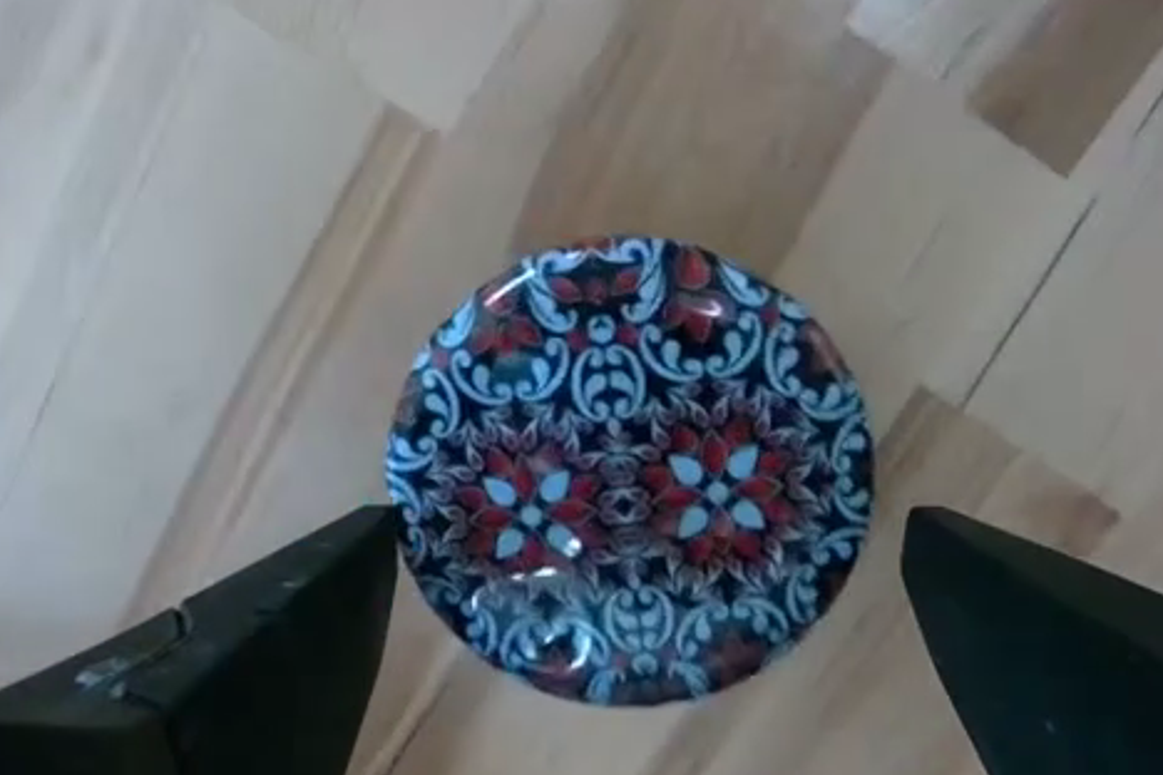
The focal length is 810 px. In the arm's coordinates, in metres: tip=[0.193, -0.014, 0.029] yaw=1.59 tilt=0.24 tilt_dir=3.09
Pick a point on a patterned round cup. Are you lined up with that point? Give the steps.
Patterned round cup: at (629, 470)
Spot straight below the gripper: (651, 557)
Gap right in the image: about -0.003 m
Gap up in the image: about 0.012 m
Image right, in the arm's axes = (cos(yaw), sin(yaw)) = (cos(1.59), sin(1.59)) = (-0.019, 1.000)
Image up, in the arm's axes = (-sin(yaw), cos(yaw)) = (-1.000, -0.019)
Move = gap right * image right + gap up * image up = -0.003 * (-0.019, 1.000) + 0.012 * (-1.000, -0.019) = (-0.012, -0.003) m
New position = tip + move = (0.193, -0.014) + (-0.012, -0.003) = (0.181, -0.017) m
Length of the move = sqrt((-0.012)^2 + (-0.003)^2) = 0.012 m
Lined up (within 0.02 m)? 0.012 < 0.02, so yes
